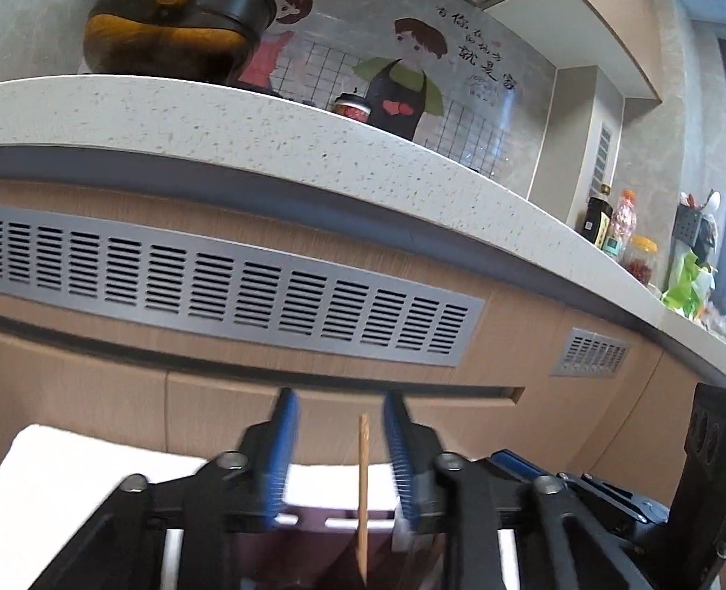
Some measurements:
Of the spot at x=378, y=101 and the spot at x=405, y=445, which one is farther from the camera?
spot at x=378, y=101
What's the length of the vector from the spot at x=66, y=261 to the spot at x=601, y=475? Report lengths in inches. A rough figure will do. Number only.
40
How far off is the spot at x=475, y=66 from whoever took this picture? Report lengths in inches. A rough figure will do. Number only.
31
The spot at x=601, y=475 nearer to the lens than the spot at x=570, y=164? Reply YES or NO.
YES
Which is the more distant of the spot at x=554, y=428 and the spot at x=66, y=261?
spot at x=554, y=428
